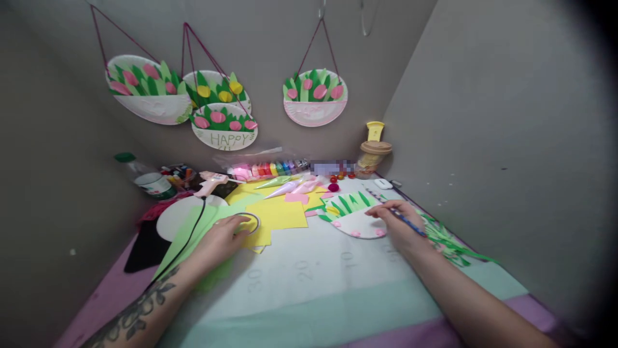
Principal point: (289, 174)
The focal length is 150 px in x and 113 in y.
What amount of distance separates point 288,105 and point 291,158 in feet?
0.79

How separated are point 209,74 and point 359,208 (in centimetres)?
58.6

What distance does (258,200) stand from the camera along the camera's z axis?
47.9 centimetres

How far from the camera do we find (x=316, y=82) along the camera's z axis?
1.237 ft

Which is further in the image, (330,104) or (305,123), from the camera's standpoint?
(305,123)

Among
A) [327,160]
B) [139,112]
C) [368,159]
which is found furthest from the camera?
[327,160]

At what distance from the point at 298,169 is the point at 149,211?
1.551ft

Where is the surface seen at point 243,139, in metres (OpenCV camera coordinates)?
(-0.142, -0.144, 0.469)

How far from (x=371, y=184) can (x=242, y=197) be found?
45.5 centimetres

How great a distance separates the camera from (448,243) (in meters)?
0.35

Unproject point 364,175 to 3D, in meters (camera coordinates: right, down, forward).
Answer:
(0.280, 0.006, 0.562)

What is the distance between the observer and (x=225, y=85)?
14.51 inches

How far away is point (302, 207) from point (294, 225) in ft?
0.24

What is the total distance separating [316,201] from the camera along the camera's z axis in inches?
18.37

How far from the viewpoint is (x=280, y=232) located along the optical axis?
0.38 m

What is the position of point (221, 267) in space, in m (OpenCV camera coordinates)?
(-0.140, 0.256, 0.314)

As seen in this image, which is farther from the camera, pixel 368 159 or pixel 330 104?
pixel 368 159

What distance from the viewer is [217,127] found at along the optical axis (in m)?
0.43

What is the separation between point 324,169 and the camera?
0.63m

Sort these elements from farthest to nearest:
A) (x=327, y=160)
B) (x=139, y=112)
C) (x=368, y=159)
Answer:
(x=327, y=160), (x=368, y=159), (x=139, y=112)

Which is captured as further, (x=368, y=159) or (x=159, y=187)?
(x=368, y=159)

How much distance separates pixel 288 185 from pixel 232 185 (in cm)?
18.8

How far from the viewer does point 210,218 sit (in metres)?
0.41
